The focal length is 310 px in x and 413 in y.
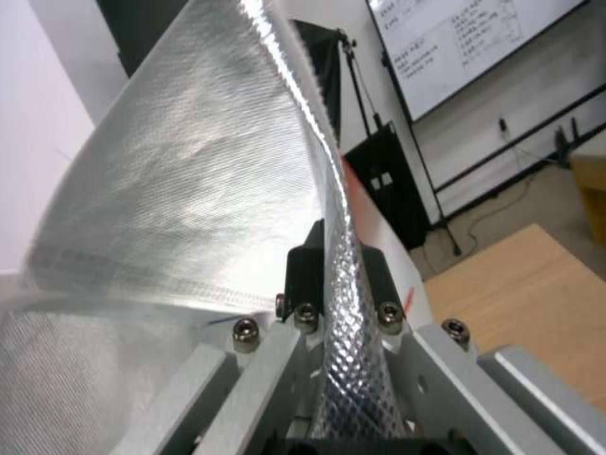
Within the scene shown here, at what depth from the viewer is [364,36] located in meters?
2.366

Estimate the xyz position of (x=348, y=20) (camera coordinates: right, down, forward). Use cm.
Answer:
(33.9, -122.6, 234.9)

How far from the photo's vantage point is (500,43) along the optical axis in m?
2.078

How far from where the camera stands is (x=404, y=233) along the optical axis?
2654 mm

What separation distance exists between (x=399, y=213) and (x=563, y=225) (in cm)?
112.5

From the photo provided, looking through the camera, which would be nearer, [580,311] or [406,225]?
[580,311]

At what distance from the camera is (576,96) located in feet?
7.385

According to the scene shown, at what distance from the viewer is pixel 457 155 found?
2.523m

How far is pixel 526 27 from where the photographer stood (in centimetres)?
204.7

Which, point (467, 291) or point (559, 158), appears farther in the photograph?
point (559, 158)

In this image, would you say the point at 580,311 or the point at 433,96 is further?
the point at 433,96

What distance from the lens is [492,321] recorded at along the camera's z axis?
49.6 cm

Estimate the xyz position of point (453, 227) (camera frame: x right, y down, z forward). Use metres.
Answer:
(1.236, -0.026, 2.541)

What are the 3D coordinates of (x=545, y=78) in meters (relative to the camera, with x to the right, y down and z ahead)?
(1.792, -0.861, 2.260)

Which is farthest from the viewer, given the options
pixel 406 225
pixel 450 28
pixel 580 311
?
pixel 406 225

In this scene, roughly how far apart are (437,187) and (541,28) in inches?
40.71

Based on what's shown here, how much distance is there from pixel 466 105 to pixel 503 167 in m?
0.489

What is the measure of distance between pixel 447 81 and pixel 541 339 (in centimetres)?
210.3

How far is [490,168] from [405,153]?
686 millimetres

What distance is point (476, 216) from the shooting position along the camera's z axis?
2477 millimetres

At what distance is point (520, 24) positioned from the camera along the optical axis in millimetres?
2045

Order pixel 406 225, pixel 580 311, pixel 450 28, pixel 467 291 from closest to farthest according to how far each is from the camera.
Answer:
1. pixel 580 311
2. pixel 467 291
3. pixel 450 28
4. pixel 406 225

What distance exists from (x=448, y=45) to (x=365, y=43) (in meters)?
0.605
